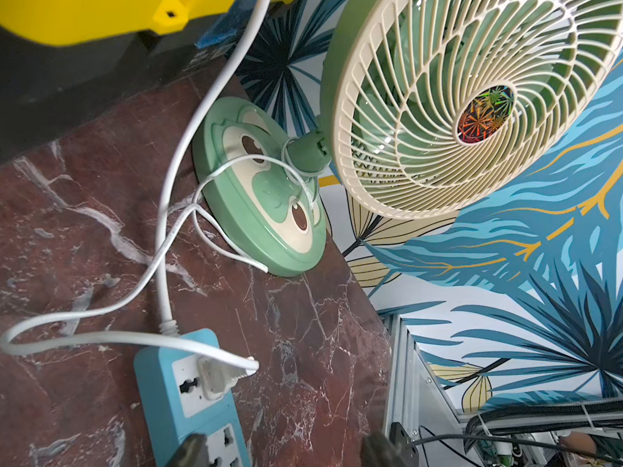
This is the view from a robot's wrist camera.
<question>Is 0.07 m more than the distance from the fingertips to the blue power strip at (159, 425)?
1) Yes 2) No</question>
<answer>2) No</answer>
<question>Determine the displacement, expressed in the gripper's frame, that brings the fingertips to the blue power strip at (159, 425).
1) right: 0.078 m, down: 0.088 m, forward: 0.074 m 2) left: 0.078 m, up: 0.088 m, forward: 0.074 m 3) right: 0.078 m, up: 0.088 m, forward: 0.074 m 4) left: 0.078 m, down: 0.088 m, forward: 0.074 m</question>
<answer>4) left: 0.078 m, down: 0.088 m, forward: 0.074 m</answer>
